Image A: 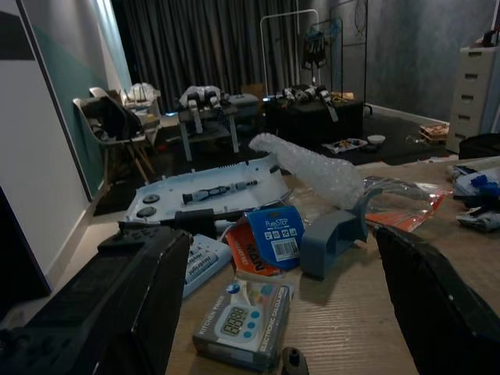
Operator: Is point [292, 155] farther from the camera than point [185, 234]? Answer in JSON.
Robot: {"estimate": true}
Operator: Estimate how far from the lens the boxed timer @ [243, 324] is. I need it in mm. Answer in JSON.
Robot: {"estimate_mm": 290}
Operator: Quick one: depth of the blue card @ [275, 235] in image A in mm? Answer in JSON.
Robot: {"estimate_mm": 410}
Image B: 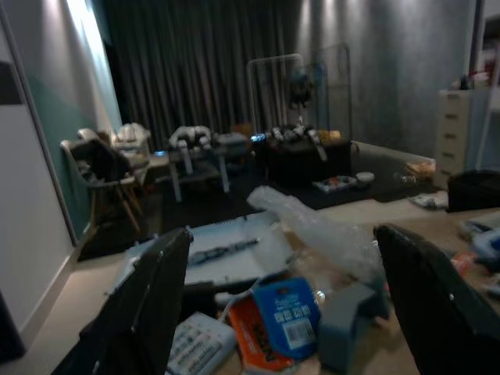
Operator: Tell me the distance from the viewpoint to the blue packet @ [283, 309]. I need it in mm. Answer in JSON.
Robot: {"estimate_mm": 360}
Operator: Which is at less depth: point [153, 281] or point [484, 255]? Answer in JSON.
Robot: {"estimate": "point [153, 281]"}
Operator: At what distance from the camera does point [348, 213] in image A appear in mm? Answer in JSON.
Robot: {"estimate_mm": 416}
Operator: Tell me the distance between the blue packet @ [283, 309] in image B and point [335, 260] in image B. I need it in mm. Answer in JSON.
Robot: {"estimate_mm": 90}
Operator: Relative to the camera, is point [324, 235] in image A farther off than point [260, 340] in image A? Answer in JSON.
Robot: {"estimate": true}
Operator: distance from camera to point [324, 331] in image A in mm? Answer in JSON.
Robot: {"estimate_mm": 301}
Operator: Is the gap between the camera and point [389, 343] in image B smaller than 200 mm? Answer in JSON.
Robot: {"estimate": false}
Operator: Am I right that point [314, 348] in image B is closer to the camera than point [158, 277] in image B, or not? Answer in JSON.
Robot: {"estimate": false}
